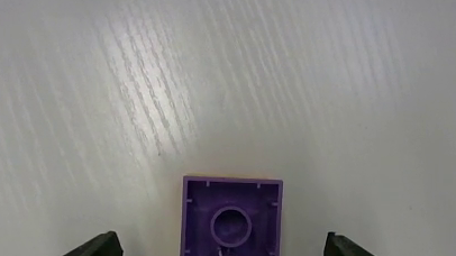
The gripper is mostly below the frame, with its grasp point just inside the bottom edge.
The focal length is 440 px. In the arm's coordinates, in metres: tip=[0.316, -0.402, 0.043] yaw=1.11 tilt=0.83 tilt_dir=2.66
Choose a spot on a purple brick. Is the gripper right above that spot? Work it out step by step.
Purple brick: pixel (230, 215)
Spot straight below the gripper: (221, 247)
Gap right in the picture ~ 0.004 m
Gap up in the picture ~ 0.011 m
Picture right, in the arm's axes = (cos(yaw), sin(yaw)) = (cos(1.11), sin(1.11)) = (0.445, 0.896)
Picture up, in the arm's axes = (-sin(yaw), cos(yaw)) = (-0.896, 0.445)
Move = gap right * picture right + gap up * picture up = 0.004 * (0.445, 0.896) + 0.011 * (-0.896, 0.445) = (-0.008, 0.008) m
Target = tip + move = (0.316, -0.402) + (-0.008, 0.008) = (0.308, -0.394) m
Distance to move = sqrt((-0.008)**2 + 0.008**2) = 0.011 m
Lined up (within 0.02 m)? 0.011 < 0.02, so yes
